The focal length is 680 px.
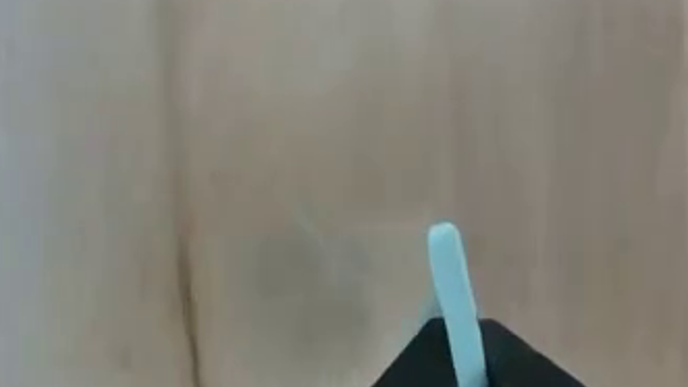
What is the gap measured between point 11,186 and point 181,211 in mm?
31

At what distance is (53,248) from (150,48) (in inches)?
1.60

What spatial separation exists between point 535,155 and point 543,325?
0.105 feet

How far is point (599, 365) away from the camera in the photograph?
12.3cm

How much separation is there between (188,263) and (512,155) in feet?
0.205

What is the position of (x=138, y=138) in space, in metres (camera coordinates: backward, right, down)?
(-0.126, -0.036, -0.010)

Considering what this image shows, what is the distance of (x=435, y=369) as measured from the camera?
8.3 centimetres

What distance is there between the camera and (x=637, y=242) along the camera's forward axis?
0.396ft

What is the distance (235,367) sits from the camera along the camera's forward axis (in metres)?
0.128

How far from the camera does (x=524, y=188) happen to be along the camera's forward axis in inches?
4.79

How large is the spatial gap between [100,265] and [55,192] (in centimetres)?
1.5

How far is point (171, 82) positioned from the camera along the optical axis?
4.92 inches

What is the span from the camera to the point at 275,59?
0.123 meters

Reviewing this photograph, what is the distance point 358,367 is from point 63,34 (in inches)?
3.12

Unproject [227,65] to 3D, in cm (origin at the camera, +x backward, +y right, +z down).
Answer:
(-12.4, -2.0, -2.2)

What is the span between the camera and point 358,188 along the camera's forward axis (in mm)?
124

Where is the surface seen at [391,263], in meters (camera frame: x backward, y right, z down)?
(-0.124, 0.009, 0.013)

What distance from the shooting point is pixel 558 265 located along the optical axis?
12.2 cm
